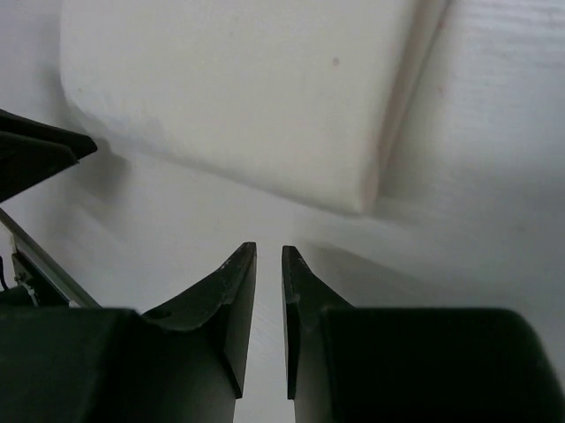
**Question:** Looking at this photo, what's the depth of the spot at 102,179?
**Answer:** about 31.0 cm

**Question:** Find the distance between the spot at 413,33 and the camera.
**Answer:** about 12.1 cm

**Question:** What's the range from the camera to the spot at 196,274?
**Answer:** about 25.3 cm

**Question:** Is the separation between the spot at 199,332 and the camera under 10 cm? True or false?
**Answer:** true

